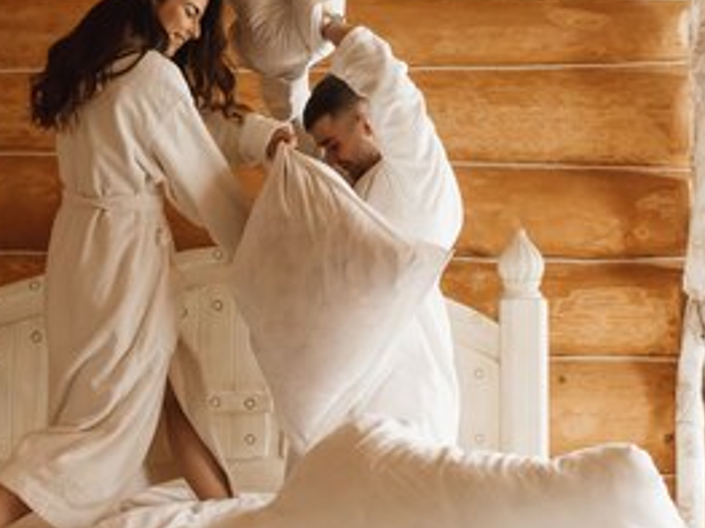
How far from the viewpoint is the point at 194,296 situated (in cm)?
358

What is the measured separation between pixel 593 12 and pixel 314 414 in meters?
2.11

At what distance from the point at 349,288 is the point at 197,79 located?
605mm

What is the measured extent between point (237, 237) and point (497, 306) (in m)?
1.59

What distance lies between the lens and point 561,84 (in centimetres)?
403

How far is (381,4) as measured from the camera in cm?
396

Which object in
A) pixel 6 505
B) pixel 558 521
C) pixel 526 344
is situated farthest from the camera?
pixel 526 344

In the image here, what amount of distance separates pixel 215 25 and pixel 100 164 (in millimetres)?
413

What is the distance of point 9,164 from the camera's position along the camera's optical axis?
3.81 m

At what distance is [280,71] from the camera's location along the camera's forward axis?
110 inches

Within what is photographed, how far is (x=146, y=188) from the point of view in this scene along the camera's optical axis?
2.47 metres

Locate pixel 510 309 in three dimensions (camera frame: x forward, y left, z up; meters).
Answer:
(3.61, -0.43, -0.12)

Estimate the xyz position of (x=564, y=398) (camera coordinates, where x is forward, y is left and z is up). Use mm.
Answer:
(4057, -637, -401)

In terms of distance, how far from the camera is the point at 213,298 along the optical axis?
3.57 m

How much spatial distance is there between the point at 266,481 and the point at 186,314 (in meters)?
0.49

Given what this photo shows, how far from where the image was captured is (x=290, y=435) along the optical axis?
2448 millimetres

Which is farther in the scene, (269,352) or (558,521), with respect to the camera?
(269,352)

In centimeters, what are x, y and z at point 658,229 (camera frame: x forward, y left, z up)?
(408, -93, 11)

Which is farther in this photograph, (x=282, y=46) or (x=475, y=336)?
(x=475, y=336)

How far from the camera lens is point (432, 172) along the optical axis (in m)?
2.72

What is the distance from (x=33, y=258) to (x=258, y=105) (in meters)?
0.79

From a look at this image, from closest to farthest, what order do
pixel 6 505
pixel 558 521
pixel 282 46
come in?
pixel 558 521 → pixel 6 505 → pixel 282 46

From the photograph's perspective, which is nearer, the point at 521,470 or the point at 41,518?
the point at 521,470
